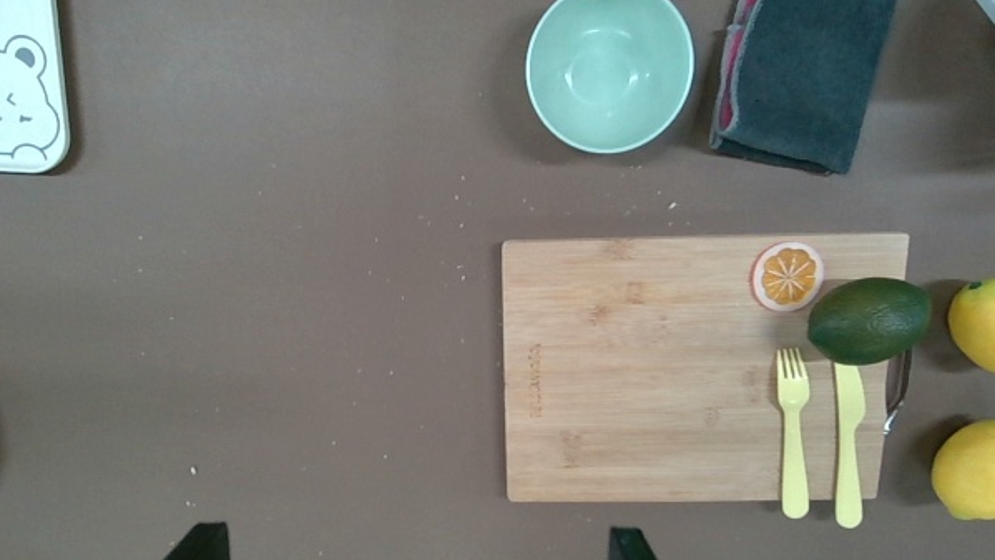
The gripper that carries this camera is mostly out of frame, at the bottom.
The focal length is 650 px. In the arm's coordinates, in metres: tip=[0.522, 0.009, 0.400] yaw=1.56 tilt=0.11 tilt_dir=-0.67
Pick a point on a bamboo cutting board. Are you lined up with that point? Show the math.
Bamboo cutting board: pixel (696, 368)
Going straight down, the gripper lands at: (482, 282)
Error right in the image ≈ 0.182 m
Error up in the image ≈ -0.072 m
Image right, in the arm's axes = (cos(yaw), sin(yaw)) = (cos(1.56), sin(1.56)) = (0.011, 1.000)
Image up, in the arm's axes = (-sin(yaw), cos(yaw)) = (-1.000, 0.011)
Move = error right × image right + error up × image up = 0.182 × (0.011, 1.000) + (-0.072) × (-1.000, 0.011) = (0.074, 0.181) m
Goal = tip + move = (0.522, 0.009) + (0.074, 0.181) = (0.596, 0.190) m
Length of the move = √(0.074² + 0.181²) = 0.196 m
Lined up (within 0.02 m)? 0.196 ≥ 0.02, so no
